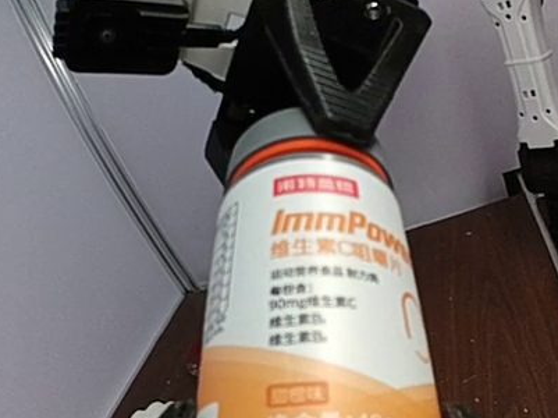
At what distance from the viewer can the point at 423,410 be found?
0.259 feet

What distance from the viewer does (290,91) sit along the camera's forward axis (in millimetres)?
194

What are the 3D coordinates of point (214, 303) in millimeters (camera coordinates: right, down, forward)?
(-14, 20, 100)

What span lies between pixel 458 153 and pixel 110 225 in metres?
0.680

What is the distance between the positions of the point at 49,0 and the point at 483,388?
3.261 ft

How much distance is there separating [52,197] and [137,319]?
11.33 inches

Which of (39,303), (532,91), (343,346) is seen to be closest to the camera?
(343,346)

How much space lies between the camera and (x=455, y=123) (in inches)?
28.53

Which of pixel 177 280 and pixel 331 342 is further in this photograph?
pixel 177 280

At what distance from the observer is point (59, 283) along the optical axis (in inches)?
29.90

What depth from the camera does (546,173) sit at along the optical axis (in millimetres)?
482

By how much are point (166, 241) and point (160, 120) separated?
27.8cm

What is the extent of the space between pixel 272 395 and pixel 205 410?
0.66 inches

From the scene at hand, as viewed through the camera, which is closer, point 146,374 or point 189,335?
point 146,374

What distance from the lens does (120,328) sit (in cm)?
84.5

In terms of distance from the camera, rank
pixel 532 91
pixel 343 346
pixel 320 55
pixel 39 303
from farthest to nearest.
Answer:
pixel 39 303 → pixel 532 91 → pixel 320 55 → pixel 343 346

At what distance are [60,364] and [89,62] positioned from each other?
67.8cm

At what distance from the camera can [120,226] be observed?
93.9 cm

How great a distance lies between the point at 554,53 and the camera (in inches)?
24.68

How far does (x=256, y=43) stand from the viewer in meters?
0.177

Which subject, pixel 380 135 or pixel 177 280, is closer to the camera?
pixel 380 135

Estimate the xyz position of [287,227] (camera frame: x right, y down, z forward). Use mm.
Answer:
(2, 4, 101)

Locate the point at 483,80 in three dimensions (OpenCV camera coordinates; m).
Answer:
(0.326, -0.205, 0.680)
